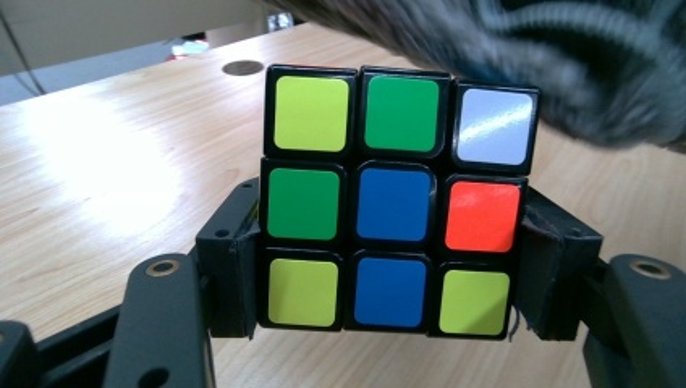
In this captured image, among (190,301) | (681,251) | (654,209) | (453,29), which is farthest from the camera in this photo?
(654,209)

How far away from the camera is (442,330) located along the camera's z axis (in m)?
0.081

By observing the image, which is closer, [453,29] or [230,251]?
[230,251]

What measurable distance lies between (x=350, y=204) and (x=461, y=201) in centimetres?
2.5

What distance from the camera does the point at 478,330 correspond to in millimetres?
80

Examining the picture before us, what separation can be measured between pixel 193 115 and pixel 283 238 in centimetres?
29.2

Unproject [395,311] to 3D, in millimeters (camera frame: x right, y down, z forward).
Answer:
(12, 27, 80)

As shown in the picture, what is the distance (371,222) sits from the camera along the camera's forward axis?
3.09 inches

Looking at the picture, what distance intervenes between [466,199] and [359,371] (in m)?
0.115

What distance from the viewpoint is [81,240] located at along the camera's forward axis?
21.2 centimetres

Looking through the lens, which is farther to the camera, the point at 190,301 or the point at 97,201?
the point at 97,201

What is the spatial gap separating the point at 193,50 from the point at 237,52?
1.791 m

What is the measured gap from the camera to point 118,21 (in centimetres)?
130.6

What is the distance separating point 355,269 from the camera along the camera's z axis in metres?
0.079

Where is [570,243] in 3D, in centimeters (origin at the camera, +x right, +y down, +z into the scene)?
(4.4, 1.0, 6.7)

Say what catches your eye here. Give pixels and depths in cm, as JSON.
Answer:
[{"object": "cube", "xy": [397, 198], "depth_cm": 7.7}]

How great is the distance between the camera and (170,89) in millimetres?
373

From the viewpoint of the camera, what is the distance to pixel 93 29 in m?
1.255
